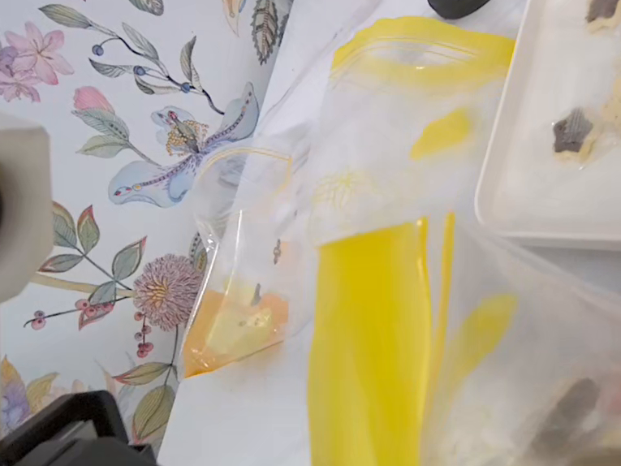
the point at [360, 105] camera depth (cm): 52
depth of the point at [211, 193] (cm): 76
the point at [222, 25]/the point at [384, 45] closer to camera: point at [384, 45]
